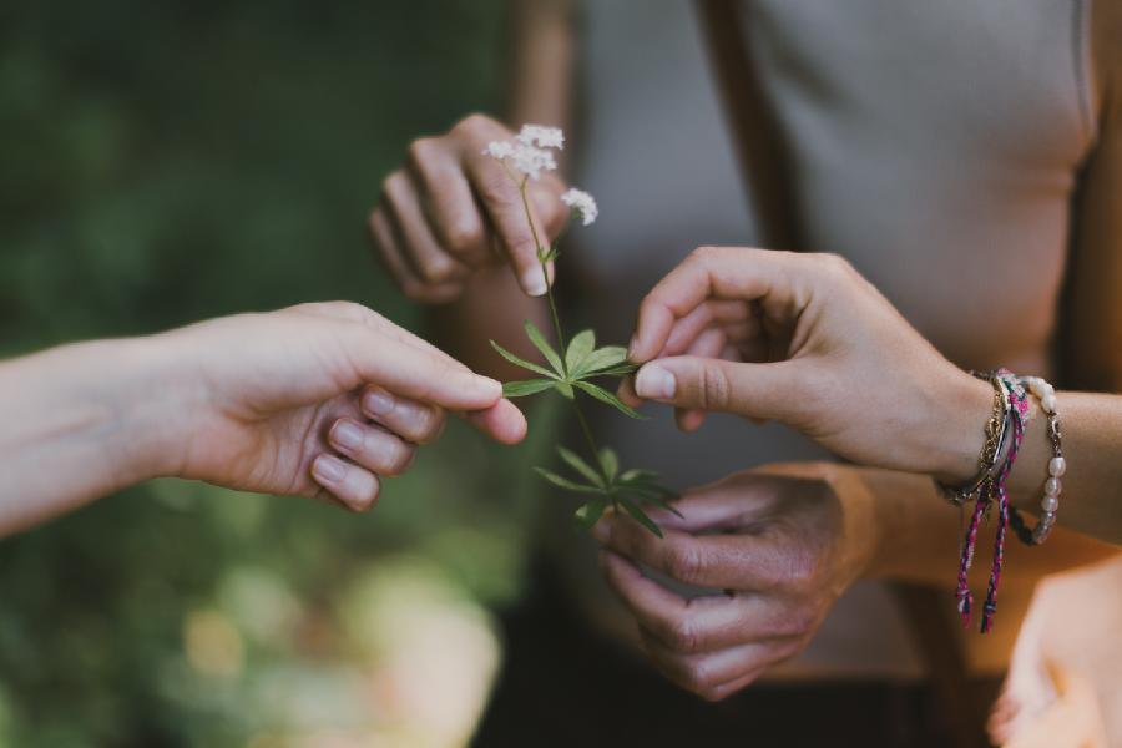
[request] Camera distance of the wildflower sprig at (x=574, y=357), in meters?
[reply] 0.650 meters.
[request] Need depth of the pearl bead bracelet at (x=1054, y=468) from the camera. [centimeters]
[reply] 62.5 centimeters.
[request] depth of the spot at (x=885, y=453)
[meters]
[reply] 0.623 meters.
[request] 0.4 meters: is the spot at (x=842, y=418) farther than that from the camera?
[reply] Yes.
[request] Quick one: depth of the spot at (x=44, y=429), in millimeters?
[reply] 593 millimeters.
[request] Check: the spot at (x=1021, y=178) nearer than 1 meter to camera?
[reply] Yes.
